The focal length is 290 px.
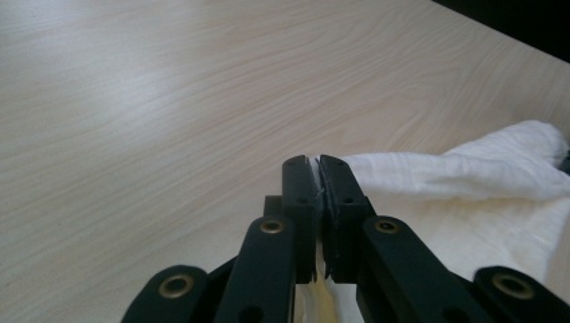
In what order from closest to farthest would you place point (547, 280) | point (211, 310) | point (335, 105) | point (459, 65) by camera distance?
point (211, 310), point (547, 280), point (335, 105), point (459, 65)

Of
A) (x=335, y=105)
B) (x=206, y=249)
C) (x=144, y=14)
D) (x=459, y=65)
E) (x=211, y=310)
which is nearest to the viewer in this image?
(x=211, y=310)

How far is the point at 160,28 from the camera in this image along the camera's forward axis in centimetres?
28.2

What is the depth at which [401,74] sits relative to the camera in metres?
0.306

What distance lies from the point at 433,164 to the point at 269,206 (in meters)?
0.152

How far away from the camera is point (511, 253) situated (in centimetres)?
18.2

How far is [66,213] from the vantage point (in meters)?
0.151

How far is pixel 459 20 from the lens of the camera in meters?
0.448

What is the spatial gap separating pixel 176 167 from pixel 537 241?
237 millimetres

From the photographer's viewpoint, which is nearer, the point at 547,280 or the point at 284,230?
the point at 284,230

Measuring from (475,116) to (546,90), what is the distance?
0.478 ft

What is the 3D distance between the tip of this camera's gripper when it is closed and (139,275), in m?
0.095

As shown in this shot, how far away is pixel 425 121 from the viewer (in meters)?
0.259

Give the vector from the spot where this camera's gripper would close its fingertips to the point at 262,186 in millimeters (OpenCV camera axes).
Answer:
(-24, 8, 70)

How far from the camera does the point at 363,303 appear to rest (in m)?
0.074

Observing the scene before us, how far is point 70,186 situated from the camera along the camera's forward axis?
16.0 cm

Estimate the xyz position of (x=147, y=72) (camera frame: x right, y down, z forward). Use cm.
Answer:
(-11.2, -7.3, 23.6)

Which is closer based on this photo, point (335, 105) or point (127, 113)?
point (127, 113)

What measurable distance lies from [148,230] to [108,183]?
0.040m

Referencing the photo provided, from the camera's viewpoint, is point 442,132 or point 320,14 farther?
point 320,14

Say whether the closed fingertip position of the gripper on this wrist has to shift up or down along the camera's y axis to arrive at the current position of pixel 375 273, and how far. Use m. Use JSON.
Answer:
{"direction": "down", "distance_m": 0.017}

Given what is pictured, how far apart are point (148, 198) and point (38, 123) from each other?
9.5 centimetres

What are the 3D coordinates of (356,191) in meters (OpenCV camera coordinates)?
(0.021, 0.009, 0.085)

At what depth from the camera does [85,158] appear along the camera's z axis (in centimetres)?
17.4

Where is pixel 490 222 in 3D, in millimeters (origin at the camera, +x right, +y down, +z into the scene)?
(137, 41, 194)

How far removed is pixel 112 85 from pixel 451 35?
423 mm

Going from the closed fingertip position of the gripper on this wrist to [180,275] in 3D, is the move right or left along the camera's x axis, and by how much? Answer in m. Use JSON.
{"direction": "left", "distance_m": 0.031}
